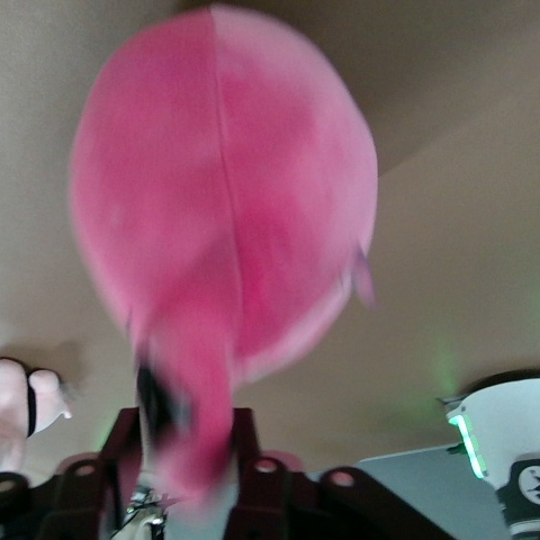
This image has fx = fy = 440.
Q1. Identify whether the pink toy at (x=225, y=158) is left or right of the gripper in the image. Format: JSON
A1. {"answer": "right"}

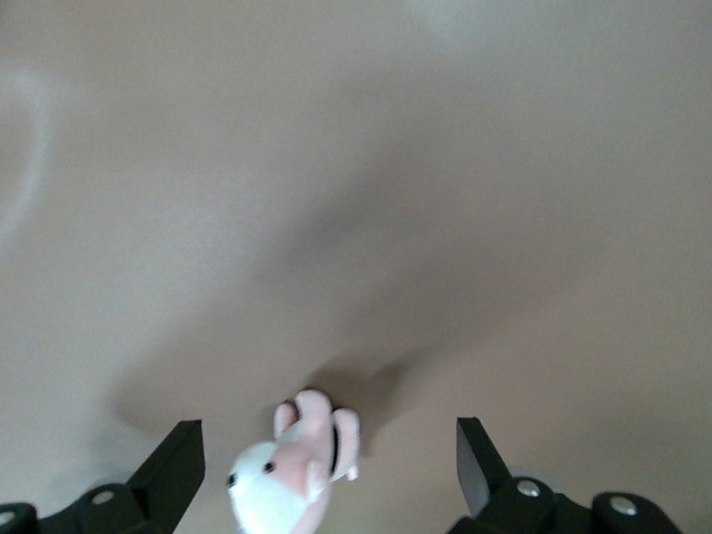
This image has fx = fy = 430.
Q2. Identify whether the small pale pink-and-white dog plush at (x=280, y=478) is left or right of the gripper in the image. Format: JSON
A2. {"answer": "left"}

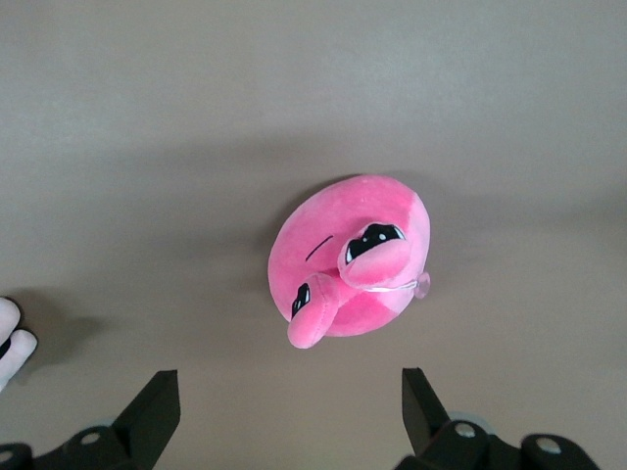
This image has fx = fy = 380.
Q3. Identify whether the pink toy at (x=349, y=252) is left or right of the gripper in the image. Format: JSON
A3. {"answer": "right"}

